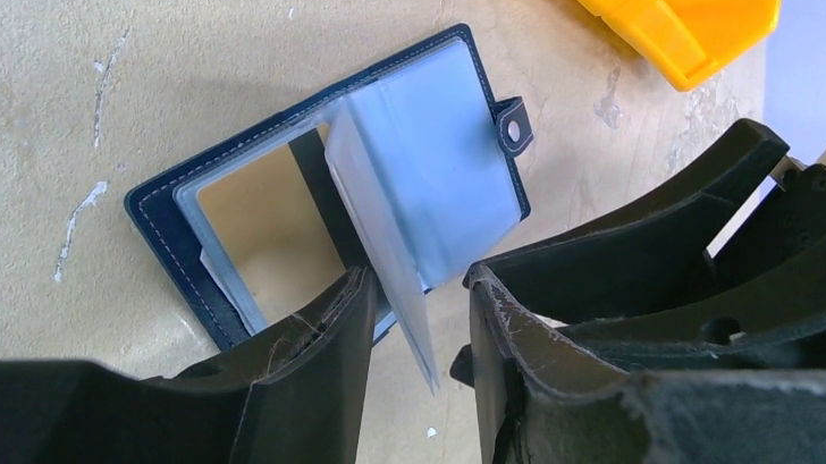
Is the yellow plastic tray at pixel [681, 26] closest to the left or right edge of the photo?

right

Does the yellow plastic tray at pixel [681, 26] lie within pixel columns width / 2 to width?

yes

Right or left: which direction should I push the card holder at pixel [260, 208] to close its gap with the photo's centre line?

right

